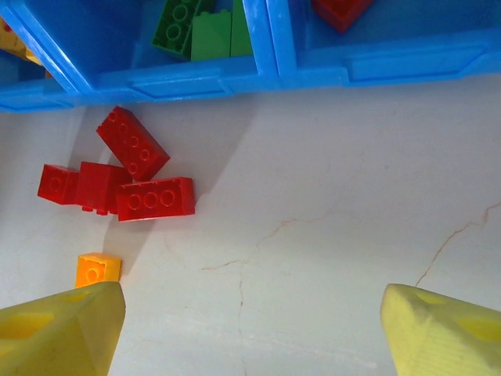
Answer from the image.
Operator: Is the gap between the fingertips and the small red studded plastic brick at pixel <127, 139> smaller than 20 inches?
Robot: Yes
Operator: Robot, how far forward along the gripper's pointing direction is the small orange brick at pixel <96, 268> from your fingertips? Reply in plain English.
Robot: Along the tool axis, the small orange brick at pixel <96, 268> sits beyond the tool tip by 14.0 centimeters.
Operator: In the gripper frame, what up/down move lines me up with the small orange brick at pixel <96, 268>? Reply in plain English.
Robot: In the gripper frame, the vertical correction needed to align with the small orange brick at pixel <96, 268> is 11.3 centimeters down.
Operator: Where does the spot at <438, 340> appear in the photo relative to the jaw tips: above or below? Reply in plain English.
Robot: In the photo, the spot at <438, 340> is below the jaw tips.
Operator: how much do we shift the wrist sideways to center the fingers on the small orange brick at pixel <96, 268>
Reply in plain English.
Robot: Measured left/right from the fingertips, the small orange brick at pixel <96, 268> sits 13.8 centimeters to the left.
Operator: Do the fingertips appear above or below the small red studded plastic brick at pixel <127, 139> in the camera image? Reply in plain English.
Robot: In the camera image, the fingertips are below the small red studded plastic brick at pixel <127, 139>.
